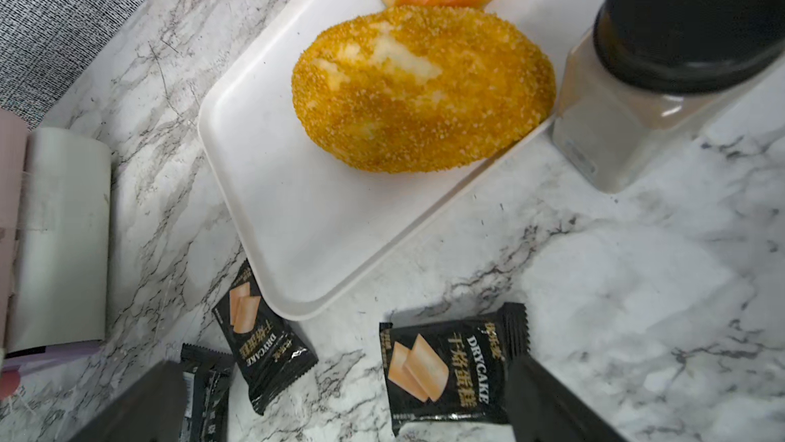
**Question:** Which is closer to the hand's fingertips, the white tray @ x=293, y=209 or the orange bread loaf @ x=419, y=87?
(a) the white tray
(b) the orange bread loaf
**Answer:** (b) the orange bread loaf

**Question:** Which way should the end effector shift to line up with the black-lidded jar @ x=663, y=51, left or right?
(a) right
(b) left
**Answer:** (a) right

**Question:** What's the approach distance from the fingertips to the black-lidded jar @ x=663, y=51?
(a) 35 millimetres
(b) 56 millimetres
**Answer:** (a) 35 millimetres

